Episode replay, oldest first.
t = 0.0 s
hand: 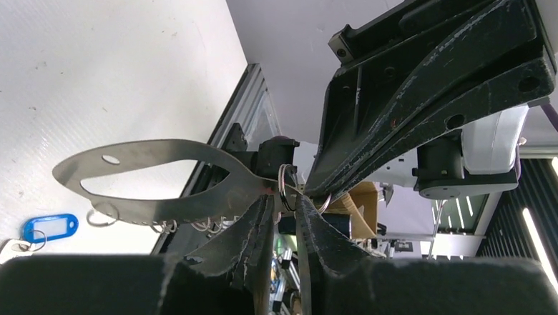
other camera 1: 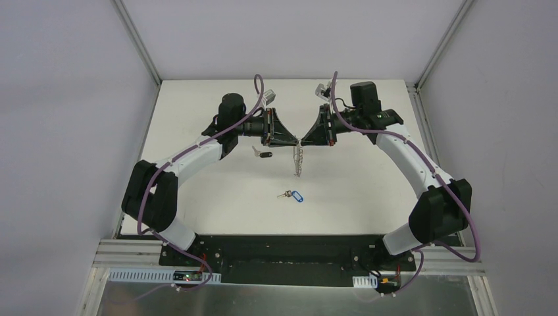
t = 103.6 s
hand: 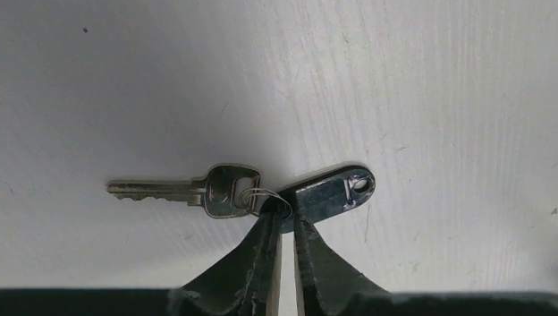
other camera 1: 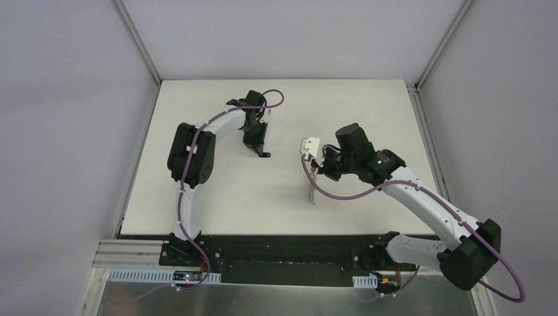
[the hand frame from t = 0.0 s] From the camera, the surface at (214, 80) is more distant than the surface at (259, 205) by 44.7cm.
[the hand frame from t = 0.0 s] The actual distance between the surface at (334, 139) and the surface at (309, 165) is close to 33.5cm.
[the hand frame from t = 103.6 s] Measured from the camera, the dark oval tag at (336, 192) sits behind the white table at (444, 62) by 2.3cm.
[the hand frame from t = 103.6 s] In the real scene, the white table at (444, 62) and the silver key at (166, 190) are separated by 10.7cm, point to point.
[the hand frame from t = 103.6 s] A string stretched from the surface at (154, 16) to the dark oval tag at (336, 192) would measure 9.1cm.
